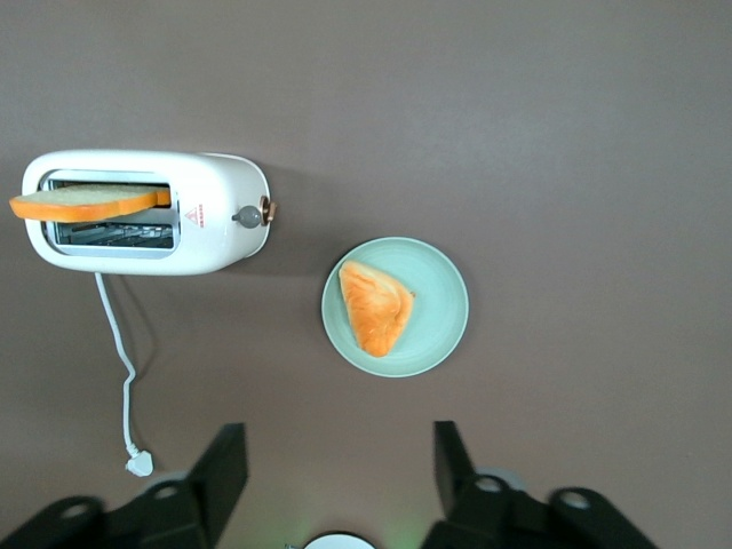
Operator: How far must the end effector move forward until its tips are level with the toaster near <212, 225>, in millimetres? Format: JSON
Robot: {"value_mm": 306}
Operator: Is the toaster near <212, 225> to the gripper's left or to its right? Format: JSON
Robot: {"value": "left"}
